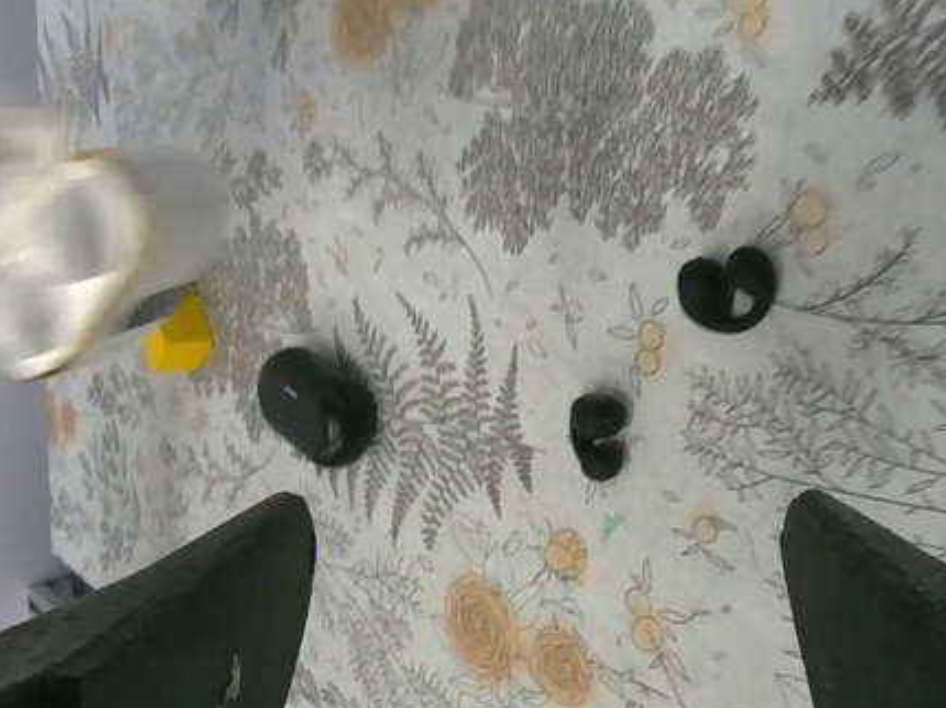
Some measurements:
fingertips to the yellow block at [177, 346]: 37.1 cm.
